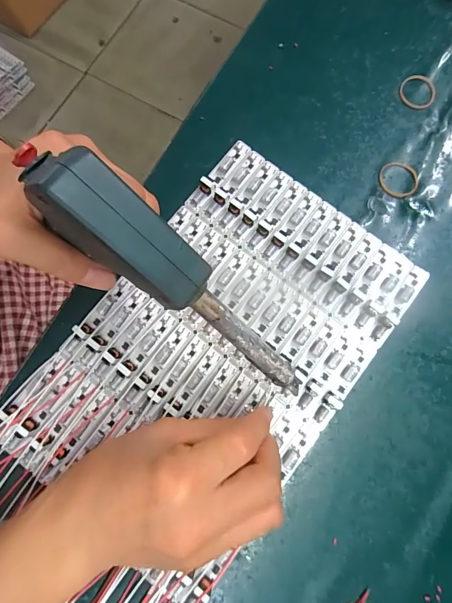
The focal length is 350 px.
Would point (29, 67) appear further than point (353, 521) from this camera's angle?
Yes

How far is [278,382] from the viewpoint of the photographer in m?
0.208

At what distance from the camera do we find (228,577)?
0.827 ft

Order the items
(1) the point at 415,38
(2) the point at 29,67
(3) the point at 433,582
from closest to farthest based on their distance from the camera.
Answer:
1. (3) the point at 433,582
2. (1) the point at 415,38
3. (2) the point at 29,67

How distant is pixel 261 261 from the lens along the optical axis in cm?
27.7

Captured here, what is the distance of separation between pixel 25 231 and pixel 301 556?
0.891 ft

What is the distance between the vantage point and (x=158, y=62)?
1215 mm

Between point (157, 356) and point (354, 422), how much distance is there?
15.5 centimetres

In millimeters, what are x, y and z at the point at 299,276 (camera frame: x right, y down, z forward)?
(59, -21, 271)

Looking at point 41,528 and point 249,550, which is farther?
point 249,550

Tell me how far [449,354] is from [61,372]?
296mm

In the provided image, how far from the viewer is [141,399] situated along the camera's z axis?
27.1 centimetres

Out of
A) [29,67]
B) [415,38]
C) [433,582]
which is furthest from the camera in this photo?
[29,67]

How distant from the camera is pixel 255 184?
277 millimetres

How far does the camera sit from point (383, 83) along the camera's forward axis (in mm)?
287

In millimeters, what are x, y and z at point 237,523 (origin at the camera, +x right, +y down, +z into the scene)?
(7, 115, 190)

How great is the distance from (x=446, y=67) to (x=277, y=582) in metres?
0.432

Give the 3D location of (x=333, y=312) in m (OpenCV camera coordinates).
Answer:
(0.085, 0.007, 0.266)

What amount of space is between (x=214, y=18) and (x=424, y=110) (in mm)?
1213

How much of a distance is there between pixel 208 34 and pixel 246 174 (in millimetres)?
1124

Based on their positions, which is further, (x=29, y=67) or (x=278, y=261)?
(x=29, y=67)

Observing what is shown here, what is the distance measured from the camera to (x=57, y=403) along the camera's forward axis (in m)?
0.273

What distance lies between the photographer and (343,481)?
0.822ft
